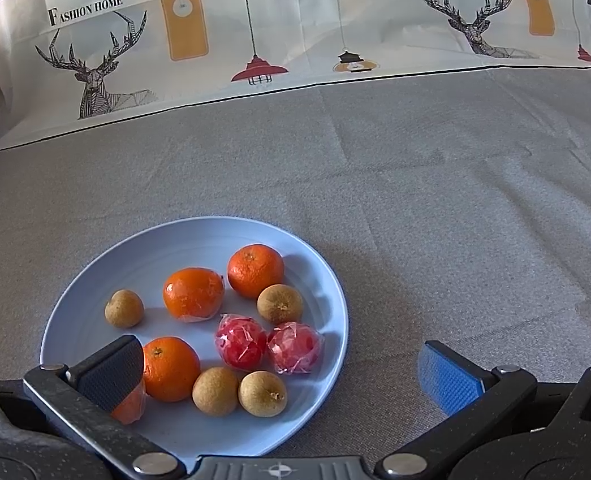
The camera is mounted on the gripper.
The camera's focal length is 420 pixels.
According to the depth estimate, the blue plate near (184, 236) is 31.6 cm from the camera.
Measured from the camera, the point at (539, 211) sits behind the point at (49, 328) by 8.1 cm.
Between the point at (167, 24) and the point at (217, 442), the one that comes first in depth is the point at (217, 442).
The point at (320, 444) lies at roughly 20.8 cm from the camera.
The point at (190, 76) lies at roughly 57.9 cm from the camera.
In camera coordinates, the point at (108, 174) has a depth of 43.0 cm.
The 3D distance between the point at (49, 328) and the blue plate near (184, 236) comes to 12.3 cm.
